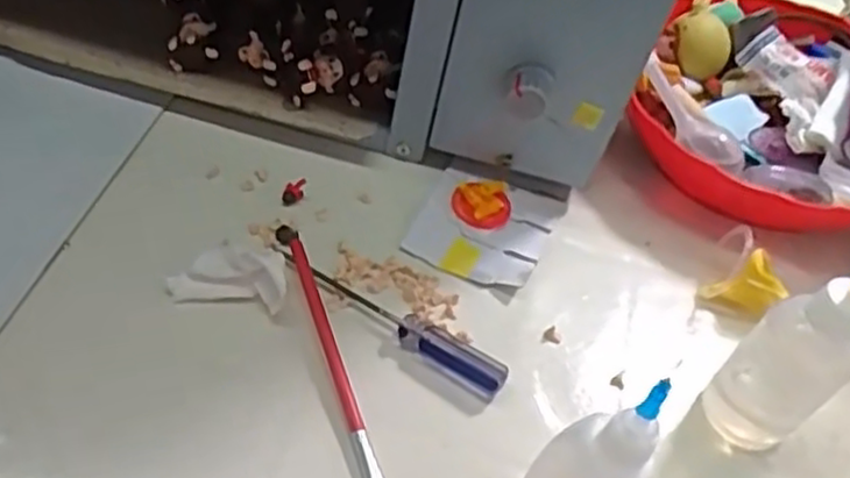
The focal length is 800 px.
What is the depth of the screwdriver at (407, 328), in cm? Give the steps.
Edges: (313, 276), (502, 386)
Physical span across the line of sight ≈ 10.0 cm
Span in pixels = √((502 − 313)² + (386 − 276)²) = 219 px
Depth = focal length × physical span ÷ span in pixels = 800 × 10.0 ÷ 219 = 36.5 cm
